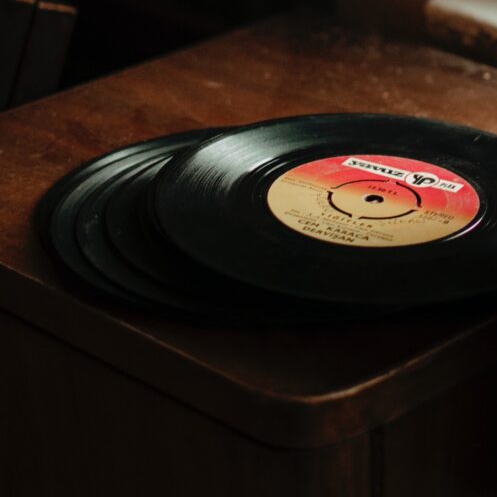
From the surface at column 441, row 335 to the cream colored label center at column 373, row 201 it is 0.090 meters.
The vinyl record at column 360, row 210 lies at roughly 0.731 meters from the camera.
Judging by eye, the cream colored label center is 0.739 meters from the camera.
Looking through the camera, the surface at column 441, row 335 is about 0.668 meters away.
The scene depth at the surface at column 23, row 180 is 0.803 meters.
